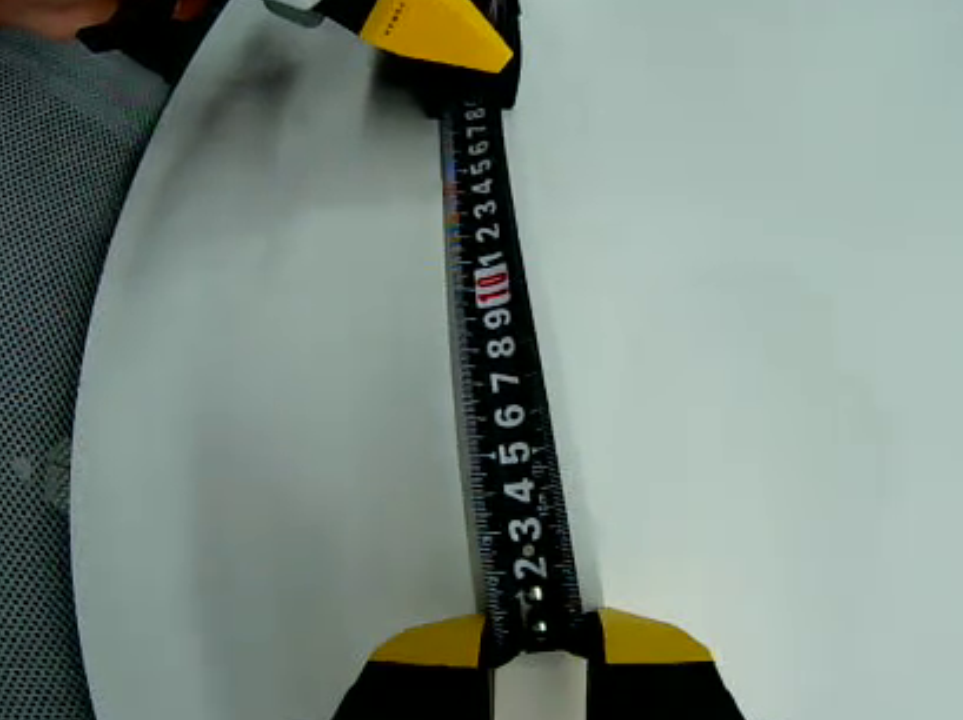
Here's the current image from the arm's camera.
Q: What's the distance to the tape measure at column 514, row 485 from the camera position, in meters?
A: The z-distance from the camera to the tape measure at column 514, row 485 is 0.116m.
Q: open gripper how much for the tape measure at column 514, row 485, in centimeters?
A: For the tape measure at column 514, row 485, the width is 2.3cm.
